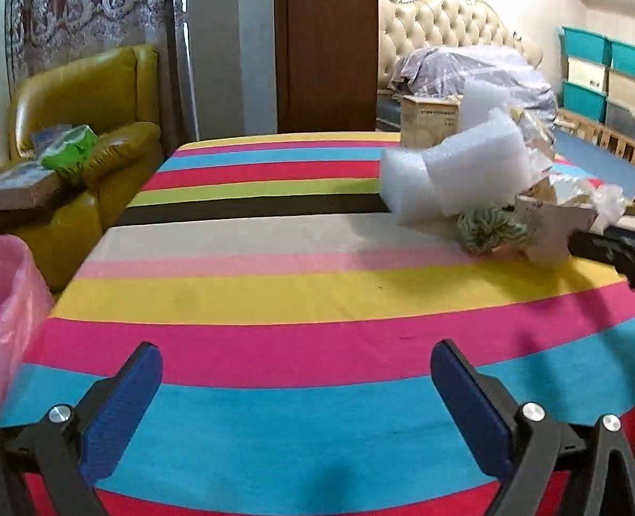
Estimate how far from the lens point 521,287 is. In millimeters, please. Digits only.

210

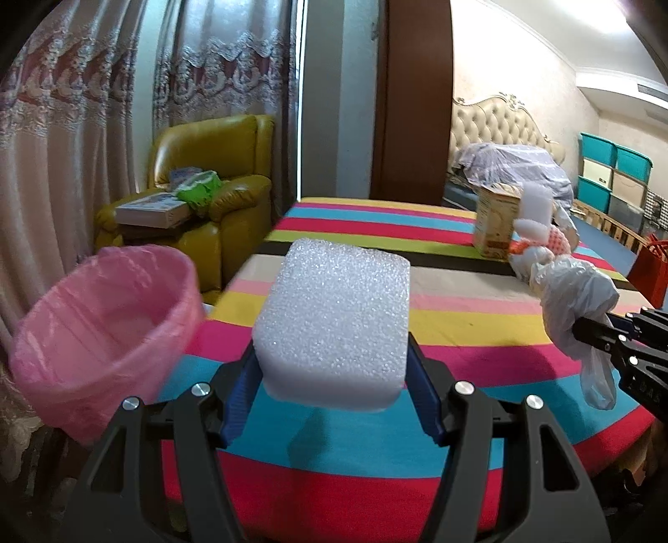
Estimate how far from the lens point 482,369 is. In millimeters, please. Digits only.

169

